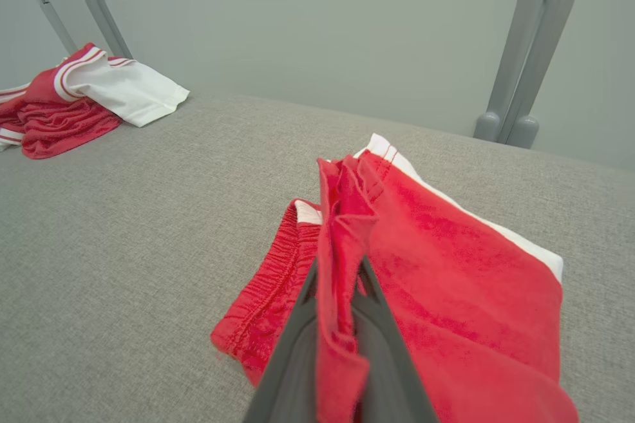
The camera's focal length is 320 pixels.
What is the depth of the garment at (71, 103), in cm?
32.8
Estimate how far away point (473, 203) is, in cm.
24.0
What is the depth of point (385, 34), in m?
0.53
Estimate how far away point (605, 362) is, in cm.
15.9
